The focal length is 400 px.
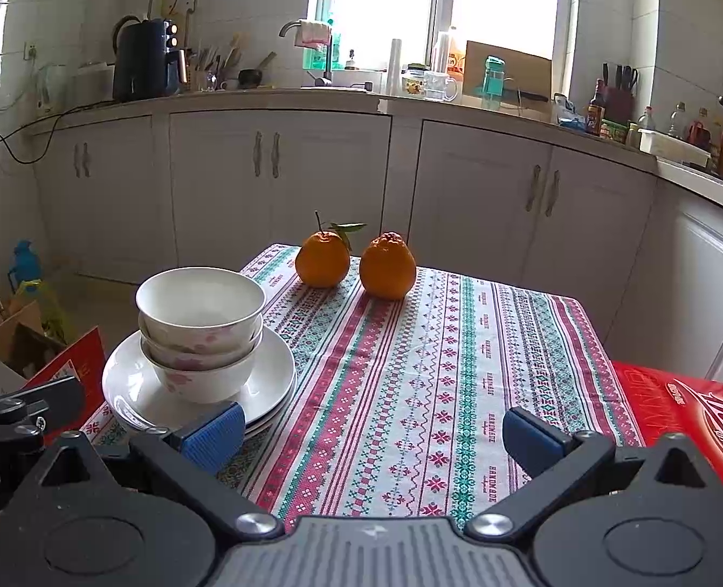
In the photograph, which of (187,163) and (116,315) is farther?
(116,315)

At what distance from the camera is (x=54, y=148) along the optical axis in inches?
49.22

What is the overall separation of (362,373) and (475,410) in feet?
0.416

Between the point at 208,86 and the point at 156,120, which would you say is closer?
the point at 156,120

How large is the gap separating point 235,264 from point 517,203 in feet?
3.125

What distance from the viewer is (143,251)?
4.628 feet

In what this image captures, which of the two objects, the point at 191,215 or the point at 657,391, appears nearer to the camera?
the point at 657,391

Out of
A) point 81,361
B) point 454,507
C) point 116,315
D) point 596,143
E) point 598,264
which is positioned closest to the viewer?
point 454,507

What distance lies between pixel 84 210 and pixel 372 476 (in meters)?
1.655

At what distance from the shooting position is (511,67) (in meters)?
1.294

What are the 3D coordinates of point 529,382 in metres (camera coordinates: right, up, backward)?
(0.196, -0.103, -0.433)

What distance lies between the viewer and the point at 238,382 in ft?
1.070

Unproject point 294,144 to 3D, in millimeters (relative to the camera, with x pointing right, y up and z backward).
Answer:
(-203, 452, -1146)

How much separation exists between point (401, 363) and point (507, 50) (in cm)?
143.7

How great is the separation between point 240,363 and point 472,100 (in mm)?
1359

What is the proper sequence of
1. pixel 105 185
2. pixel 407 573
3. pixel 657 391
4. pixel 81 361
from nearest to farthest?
pixel 407 573
pixel 657 391
pixel 81 361
pixel 105 185

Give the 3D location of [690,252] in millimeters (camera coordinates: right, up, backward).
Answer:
(854, 123, -785)

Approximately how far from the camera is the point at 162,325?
10.55 inches

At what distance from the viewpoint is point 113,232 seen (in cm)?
139.3

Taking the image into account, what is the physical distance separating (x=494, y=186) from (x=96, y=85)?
1.548m

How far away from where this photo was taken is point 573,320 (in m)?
0.579

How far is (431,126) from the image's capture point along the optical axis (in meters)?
1.059

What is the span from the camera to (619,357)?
44.23 inches
